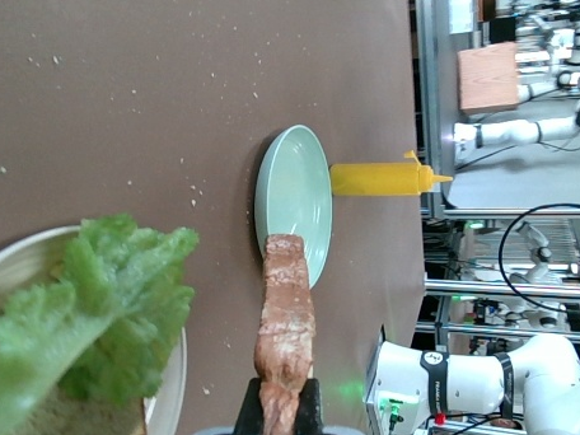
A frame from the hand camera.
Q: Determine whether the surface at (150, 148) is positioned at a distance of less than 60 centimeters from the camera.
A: yes
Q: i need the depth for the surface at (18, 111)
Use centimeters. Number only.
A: 28.4
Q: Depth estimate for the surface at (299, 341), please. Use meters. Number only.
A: 0.149
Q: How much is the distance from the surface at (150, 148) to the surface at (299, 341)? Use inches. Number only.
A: 10.8
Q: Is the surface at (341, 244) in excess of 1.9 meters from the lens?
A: no
